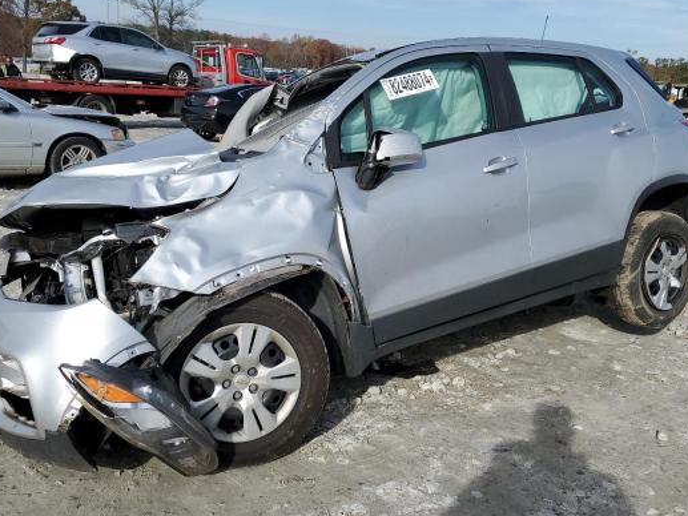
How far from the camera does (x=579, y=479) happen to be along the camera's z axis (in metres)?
3.29

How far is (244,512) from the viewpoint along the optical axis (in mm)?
3052

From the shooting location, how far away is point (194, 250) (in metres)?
3.14

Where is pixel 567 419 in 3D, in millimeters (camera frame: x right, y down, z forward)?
(1177, 851, 3882)

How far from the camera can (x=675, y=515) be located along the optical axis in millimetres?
3035

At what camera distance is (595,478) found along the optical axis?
10.9 feet

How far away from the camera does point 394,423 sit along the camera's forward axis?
3.83 meters

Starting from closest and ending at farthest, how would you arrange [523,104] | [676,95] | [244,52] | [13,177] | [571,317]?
[523,104]
[571,317]
[13,177]
[244,52]
[676,95]

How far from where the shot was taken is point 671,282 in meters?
4.95

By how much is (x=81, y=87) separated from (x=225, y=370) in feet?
49.9

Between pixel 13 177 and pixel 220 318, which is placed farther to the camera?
pixel 13 177

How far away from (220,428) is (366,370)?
4.51 ft

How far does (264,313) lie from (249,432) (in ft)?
1.80

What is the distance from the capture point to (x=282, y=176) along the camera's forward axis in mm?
3454

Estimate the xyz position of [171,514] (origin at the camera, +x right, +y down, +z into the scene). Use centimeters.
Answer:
(-72, 106, 305)

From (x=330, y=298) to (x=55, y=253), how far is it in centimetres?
133

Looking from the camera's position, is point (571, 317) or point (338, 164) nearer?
point (338, 164)

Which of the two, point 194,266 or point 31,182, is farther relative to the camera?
point 31,182

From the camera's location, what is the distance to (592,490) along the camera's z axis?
3214 mm

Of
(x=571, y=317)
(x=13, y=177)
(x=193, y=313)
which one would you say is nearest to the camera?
(x=193, y=313)

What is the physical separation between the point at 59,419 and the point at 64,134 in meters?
8.16

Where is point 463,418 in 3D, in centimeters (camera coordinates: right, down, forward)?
(63, 84, 388)

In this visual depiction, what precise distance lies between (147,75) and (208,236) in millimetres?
16806
